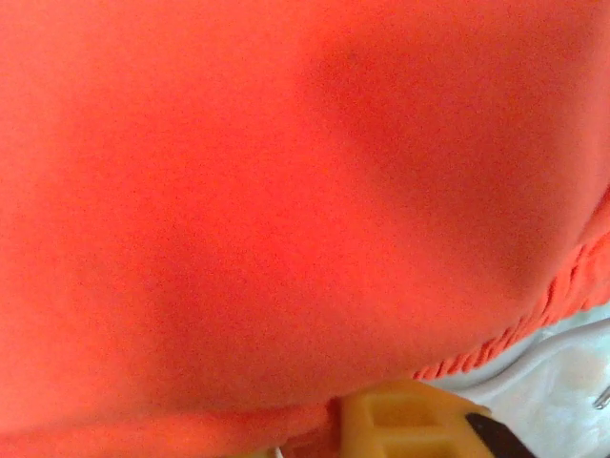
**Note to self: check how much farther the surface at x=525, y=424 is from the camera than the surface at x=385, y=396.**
roughly 8.3 cm

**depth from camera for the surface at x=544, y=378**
roughly 14.5 cm

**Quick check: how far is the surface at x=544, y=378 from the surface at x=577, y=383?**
roughly 2.3 cm

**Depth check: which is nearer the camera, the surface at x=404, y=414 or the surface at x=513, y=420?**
the surface at x=404, y=414

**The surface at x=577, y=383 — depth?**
roughly 15.4 cm

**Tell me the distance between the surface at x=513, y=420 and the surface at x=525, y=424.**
roughly 1.0 cm

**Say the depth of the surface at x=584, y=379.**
roughly 15.6 cm

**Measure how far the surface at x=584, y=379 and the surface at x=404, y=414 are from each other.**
roughly 13.2 cm

